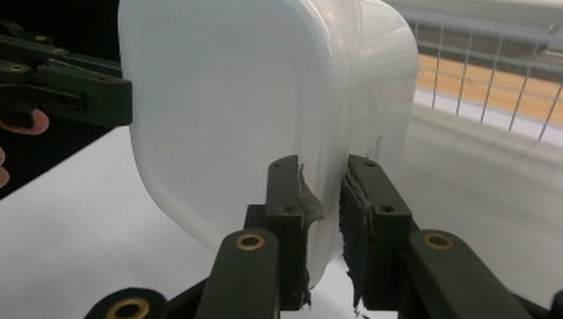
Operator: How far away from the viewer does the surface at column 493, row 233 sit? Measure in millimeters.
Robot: 263 millimeters.
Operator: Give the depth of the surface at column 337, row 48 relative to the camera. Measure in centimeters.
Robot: 9.5 centimeters.
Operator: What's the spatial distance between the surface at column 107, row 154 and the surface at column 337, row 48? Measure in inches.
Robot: 17.8 inches.
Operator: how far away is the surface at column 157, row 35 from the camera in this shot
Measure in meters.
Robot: 0.163 meters.
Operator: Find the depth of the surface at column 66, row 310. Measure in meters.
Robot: 0.318 meters.
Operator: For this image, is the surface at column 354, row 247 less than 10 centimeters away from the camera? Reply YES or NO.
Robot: YES.
